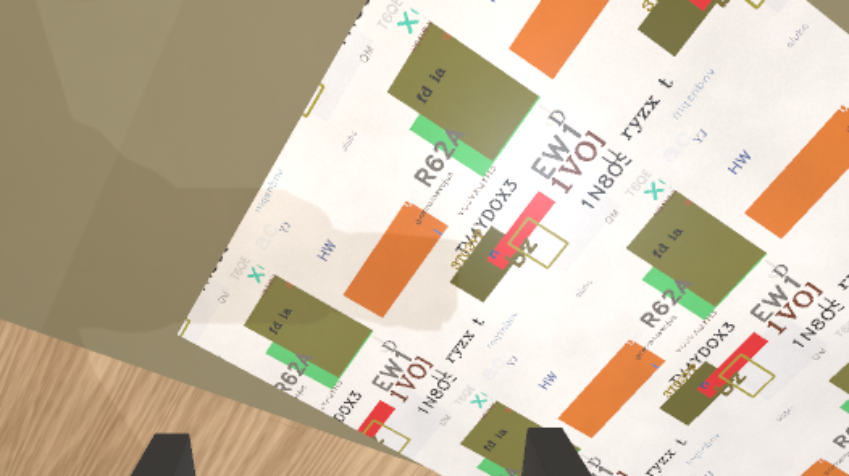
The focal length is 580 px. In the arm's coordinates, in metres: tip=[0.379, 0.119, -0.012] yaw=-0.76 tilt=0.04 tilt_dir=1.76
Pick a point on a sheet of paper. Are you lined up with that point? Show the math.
Sheet of paper: pixel (583, 225)
Going straight down, the gripper lands at: (363, 333)
Offset right in the image ≈ 0.079 m
Offset up in the image ≈ 0.043 m
Image right, in the arm's axes = (cos(yaw), sin(yaw)) = (cos(-0.76), sin(-0.76)) = (0.725, -0.689)
Image up, in the arm's axes = (-sin(yaw), cos(yaw)) = (0.689, 0.725)
Move = offset right · image right + offset up · image up = 0.079 · (0.725, -0.689) + 0.043 · (0.689, 0.725) = (0.087, -0.023) m
Goal = tip + move = (0.379, 0.119) + (0.087, -0.023) = (0.466, 0.096) m
Distance to move = √(0.087² + (-0.023)²) = 0.090 m
Lined up (within 0.02 m)? 0.090 ≥ 0.02, so no
